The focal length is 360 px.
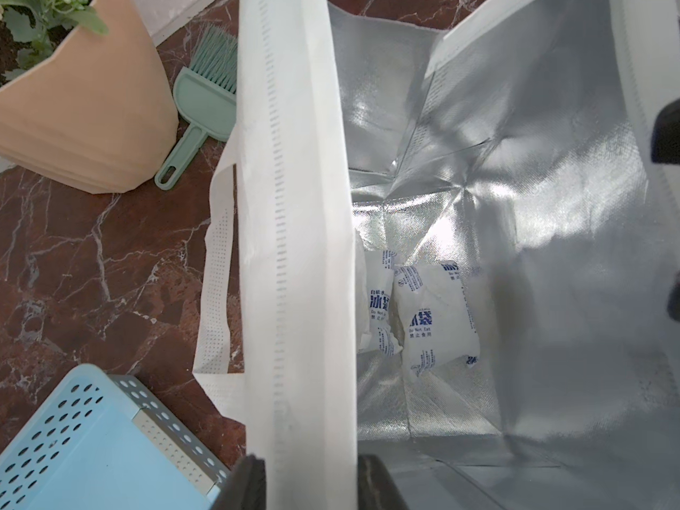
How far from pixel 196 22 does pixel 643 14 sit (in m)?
0.467

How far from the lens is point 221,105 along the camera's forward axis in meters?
0.418

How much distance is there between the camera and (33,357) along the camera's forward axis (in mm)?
346

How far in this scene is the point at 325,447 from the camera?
0.285 feet

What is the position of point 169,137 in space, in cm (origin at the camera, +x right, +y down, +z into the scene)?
(-19.2, -12.2, 38.9)

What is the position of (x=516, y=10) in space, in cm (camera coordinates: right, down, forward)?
(7.9, -10.3, 17.6)

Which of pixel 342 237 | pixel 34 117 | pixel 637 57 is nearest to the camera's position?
pixel 342 237

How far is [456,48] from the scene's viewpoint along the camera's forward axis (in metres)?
0.199

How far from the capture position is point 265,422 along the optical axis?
0.099 m

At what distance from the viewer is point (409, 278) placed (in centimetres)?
35.3

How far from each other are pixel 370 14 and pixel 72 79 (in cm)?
35.6

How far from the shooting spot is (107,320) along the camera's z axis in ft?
1.176

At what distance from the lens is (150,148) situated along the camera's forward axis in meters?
0.360

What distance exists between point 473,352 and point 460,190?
15.2cm

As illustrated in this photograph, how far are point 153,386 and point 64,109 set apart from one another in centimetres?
24.5

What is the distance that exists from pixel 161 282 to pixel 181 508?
20.8 centimetres

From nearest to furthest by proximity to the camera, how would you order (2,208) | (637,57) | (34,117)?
(637,57) < (34,117) < (2,208)

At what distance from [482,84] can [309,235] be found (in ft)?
0.602

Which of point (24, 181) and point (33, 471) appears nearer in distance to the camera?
point (33, 471)

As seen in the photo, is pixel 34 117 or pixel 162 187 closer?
pixel 34 117

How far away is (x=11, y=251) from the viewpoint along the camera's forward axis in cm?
37.4

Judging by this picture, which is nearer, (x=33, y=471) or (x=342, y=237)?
(x=342, y=237)

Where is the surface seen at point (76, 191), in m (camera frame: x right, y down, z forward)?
(-0.307, -0.069, 0.393)
